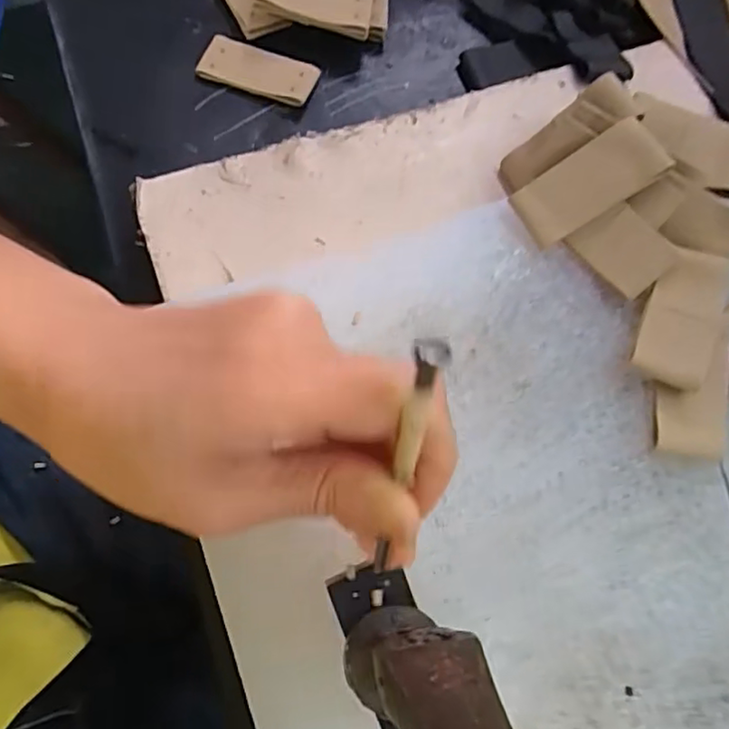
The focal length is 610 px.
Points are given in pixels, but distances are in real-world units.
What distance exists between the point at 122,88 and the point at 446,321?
223mm

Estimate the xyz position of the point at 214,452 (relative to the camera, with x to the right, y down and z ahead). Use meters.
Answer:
(-0.037, 0.022, 0.149)

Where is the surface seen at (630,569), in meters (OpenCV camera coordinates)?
(0.099, 0.076, 0.225)

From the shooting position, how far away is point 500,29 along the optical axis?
1.169 ft

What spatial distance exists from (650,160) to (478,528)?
0.536 feet

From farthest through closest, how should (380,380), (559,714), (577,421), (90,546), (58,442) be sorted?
(90,546) → (577,421) → (559,714) → (58,442) → (380,380)

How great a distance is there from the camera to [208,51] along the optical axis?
32.8 centimetres

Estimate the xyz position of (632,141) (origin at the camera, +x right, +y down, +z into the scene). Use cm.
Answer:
(11.0, -9.1, 24.8)

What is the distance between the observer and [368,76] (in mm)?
343

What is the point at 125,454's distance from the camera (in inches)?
6.03

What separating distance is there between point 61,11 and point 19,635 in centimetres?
33.9

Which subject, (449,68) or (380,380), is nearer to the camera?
(380,380)

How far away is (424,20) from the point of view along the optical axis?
14.17 inches

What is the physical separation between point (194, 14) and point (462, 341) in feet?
0.833

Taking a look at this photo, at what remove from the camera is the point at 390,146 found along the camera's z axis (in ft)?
0.982

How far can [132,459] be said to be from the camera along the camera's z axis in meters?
0.152

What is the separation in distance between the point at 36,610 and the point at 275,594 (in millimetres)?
159

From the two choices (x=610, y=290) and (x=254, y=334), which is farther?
(x=610, y=290)

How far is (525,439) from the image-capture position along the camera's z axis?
23.7cm

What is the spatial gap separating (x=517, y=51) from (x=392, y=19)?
0.075m

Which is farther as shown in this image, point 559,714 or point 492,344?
point 492,344

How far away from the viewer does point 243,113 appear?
1.074 feet

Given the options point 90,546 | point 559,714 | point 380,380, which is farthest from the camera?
point 90,546
